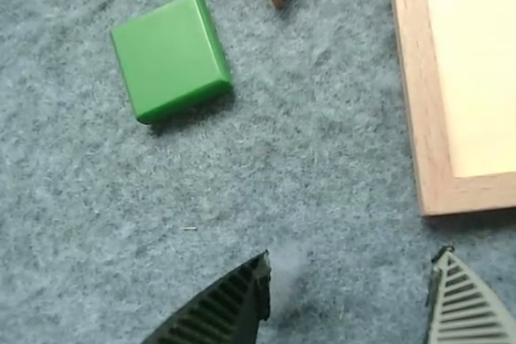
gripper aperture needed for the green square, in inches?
About 1.4 in.
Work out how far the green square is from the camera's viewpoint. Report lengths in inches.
About 5.5 in.
